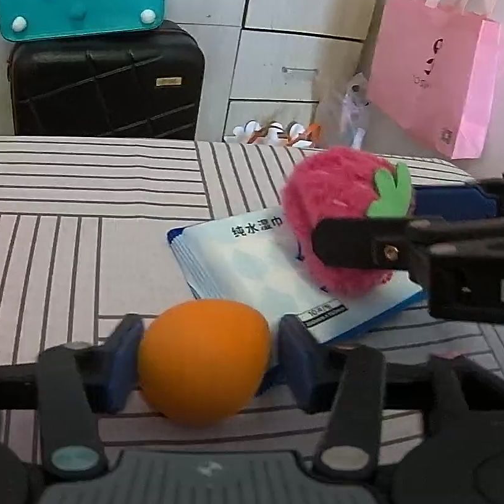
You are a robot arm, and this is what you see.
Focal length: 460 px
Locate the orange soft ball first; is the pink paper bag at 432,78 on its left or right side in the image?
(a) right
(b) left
a
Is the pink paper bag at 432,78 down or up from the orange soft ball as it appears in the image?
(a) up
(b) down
a
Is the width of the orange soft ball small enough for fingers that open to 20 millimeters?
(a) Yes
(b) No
b
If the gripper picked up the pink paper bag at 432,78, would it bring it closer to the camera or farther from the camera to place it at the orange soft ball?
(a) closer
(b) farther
a
